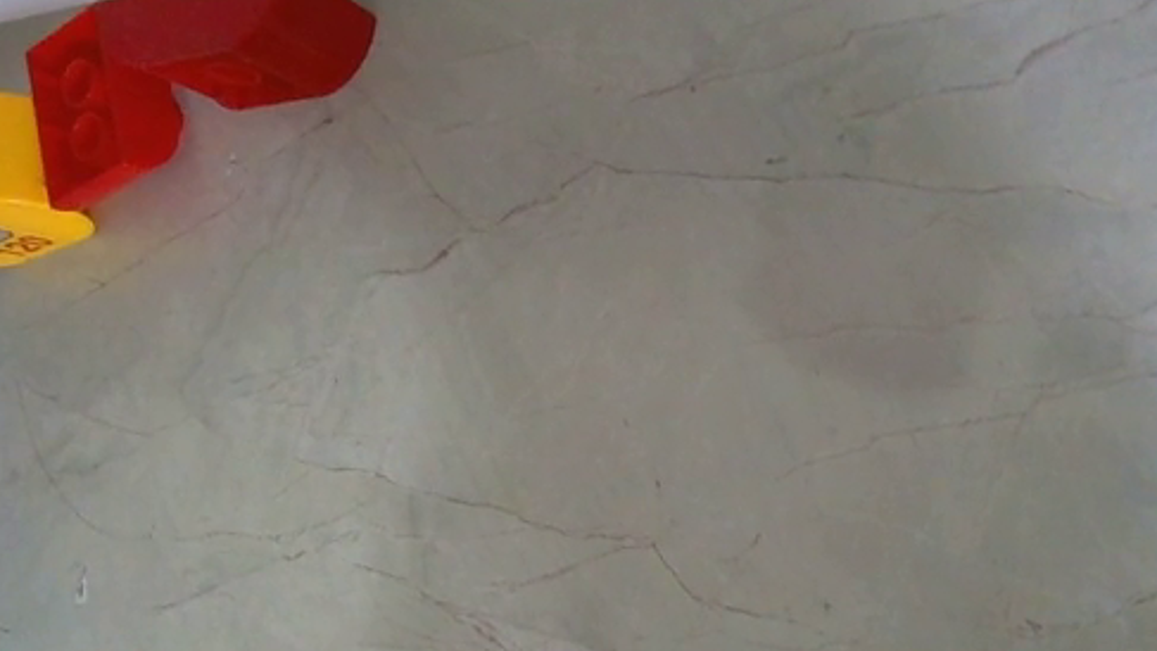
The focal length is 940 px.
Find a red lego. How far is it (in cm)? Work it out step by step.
Position in the image: (260, 34)
Endpoints: (135, 66), (357, 5)
Apparent size = √((357 - 135)² + (66 - 5)²) = 230 px
Physical size ≈ 5.7 cm
Depth = focal length · physical size / apparent size = 940 · 5.7 / 230 = 23.3 cm
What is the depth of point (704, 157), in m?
0.201
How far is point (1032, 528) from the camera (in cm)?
17.2
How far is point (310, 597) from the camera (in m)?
0.243
